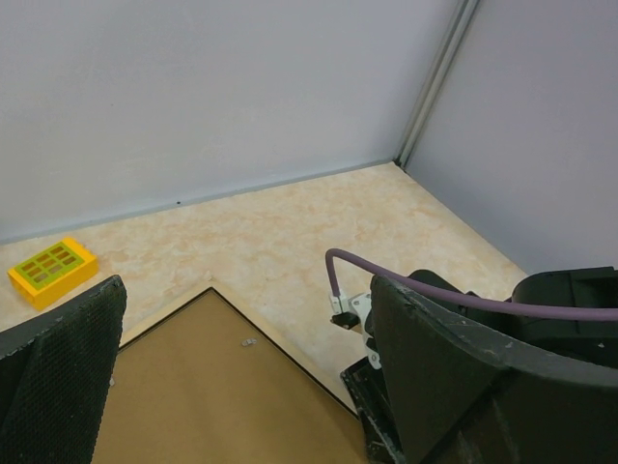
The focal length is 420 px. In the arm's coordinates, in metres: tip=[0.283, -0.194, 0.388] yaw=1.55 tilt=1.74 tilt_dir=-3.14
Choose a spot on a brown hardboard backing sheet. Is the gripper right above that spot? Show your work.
Brown hardboard backing sheet: pixel (214, 400)
Spot straight below the gripper: below the picture
Error right in the picture ~ 0.004 m
Error up in the picture ~ 0.147 m
Picture right, in the arm's axes = (cos(yaw), sin(yaw)) = (cos(1.55), sin(1.55)) = (0.021, 1.000)
Picture up, in the arm's axes = (-sin(yaw), cos(yaw)) = (-1.000, 0.021)
Move = error right * picture right + error up * picture up = 0.004 * (0.021, 1.000) + 0.147 * (-1.000, 0.021) = (-0.147, 0.007) m
New position = tip + move = (0.283, -0.194) + (-0.147, 0.007) = (0.136, -0.187) m
Length of the move = sqrt((-0.147)**2 + 0.007**2) = 0.147 m
Lined up (within 0.02 m)? 0.147 >= 0.02, so no
